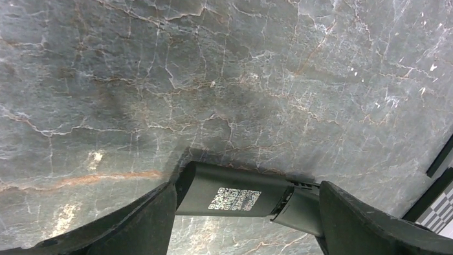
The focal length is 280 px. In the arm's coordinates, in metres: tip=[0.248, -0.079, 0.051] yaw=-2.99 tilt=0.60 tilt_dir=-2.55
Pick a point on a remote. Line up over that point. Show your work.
Remote: at (230, 196)
Spot straight below the gripper: (211, 146)
Gap right in the image ≈ 0.005 m
Gap up in the image ≈ -0.035 m
Image right, in the arm's axes = (cos(yaw), sin(yaw)) = (cos(-2.99), sin(-2.99)) = (-0.989, -0.151)
Image up, in the arm's axes = (-sin(yaw), cos(yaw)) = (0.151, -0.989)
Move = gap right × image right + gap up × image up = 0.005 × (-0.989, -0.151) + (-0.035) × (0.151, -0.989) = (-0.010, 0.034) m
New position = tip + move = (0.248, -0.079) + (-0.010, 0.034) = (0.238, -0.045) m
Distance to move = √((-0.010)² + 0.034²) = 0.035 m
Lined up already (within 0.02 m)? 0.035 ≥ 0.02, so no
